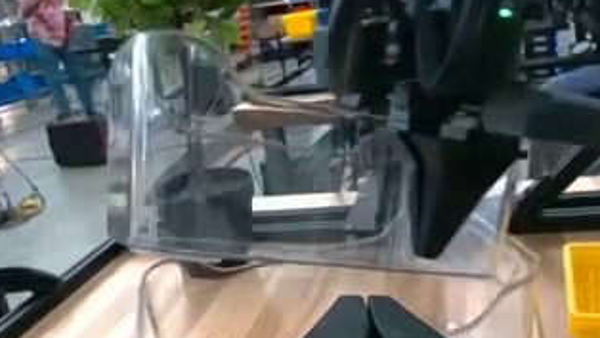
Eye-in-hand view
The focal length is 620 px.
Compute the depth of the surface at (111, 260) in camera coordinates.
32.6 inches.

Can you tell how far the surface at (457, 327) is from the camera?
21.1 inches.

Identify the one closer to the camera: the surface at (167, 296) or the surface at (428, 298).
The surface at (428, 298).

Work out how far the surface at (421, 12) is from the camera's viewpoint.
11.5 inches.

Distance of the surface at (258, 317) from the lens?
24.1 inches.

